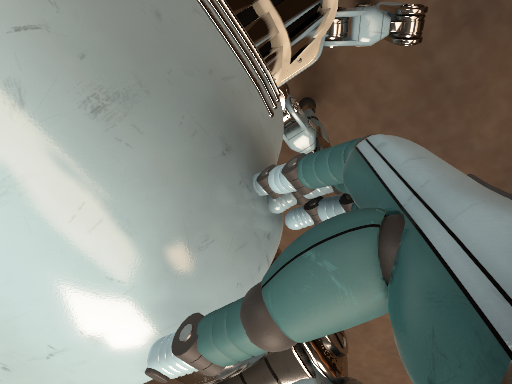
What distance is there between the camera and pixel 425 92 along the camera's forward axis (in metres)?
0.909

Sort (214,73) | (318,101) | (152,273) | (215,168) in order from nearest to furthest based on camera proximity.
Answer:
(152,273)
(215,168)
(214,73)
(318,101)

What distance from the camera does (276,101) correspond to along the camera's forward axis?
0.280 m

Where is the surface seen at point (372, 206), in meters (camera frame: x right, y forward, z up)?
(0.030, 0.092, -0.004)

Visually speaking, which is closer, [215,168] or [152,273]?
[152,273]

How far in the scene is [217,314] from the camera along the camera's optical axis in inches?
4.10

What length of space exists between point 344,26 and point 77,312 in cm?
66.3

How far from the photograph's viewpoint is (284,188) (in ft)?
0.522

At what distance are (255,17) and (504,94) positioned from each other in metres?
0.733

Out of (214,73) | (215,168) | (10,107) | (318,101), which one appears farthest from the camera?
(318,101)

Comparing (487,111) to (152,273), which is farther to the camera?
(487,111)

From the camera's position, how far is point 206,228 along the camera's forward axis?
0.482 ft

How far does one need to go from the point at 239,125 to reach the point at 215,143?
0.032 meters

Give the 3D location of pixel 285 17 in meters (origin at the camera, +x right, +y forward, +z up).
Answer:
(0.041, 0.492, 0.242)

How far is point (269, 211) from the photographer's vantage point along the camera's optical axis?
18.7 cm

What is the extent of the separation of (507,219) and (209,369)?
8.9 centimetres

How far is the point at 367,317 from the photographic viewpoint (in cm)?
8.1

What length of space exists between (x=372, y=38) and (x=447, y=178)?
0.648 m

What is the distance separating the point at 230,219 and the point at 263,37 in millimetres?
345

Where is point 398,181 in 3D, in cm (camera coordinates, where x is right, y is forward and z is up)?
(3.5, 8.7, 0.3)

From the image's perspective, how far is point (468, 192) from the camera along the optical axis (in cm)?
7.3

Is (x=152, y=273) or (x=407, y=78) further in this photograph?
(x=407, y=78)

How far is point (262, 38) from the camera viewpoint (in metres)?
0.434
